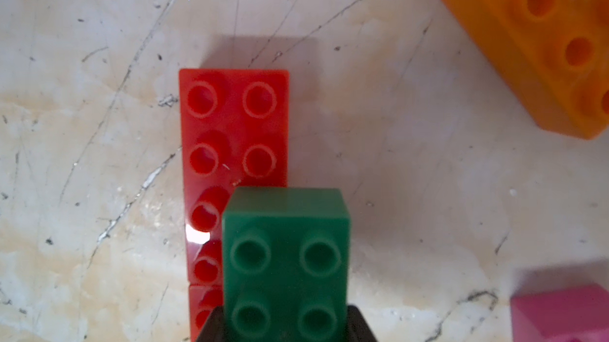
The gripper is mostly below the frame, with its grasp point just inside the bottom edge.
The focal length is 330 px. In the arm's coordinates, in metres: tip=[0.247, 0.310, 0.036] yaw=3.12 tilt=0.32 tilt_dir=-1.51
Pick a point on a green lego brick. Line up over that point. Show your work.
Green lego brick: at (286, 228)
Where the gripper would land: (276, 330)
Gap right in the image ≈ 0.002 m
Gap up in the image ≈ 0.032 m
Image right, in the arm's axes = (cos(yaw), sin(yaw)) = (cos(3.12), sin(3.12)) = (-1.000, 0.022)
Image up, in the arm's axes = (-sin(yaw), cos(yaw)) = (-0.022, -1.000)
Move = gap right × image right + gap up × image up = 0.002 × (-1.000, 0.022) + 0.032 × (-0.022, -1.000) = (-0.003, -0.032) m
Goal = tip + move = (0.247, 0.310) + (-0.003, -0.032) = (0.244, 0.278) m
Length of the move = √((-0.003)² + (-0.032)²) = 0.032 m
Lined up before the move (within 0.02 m)? 0.032 ≥ 0.02, so no
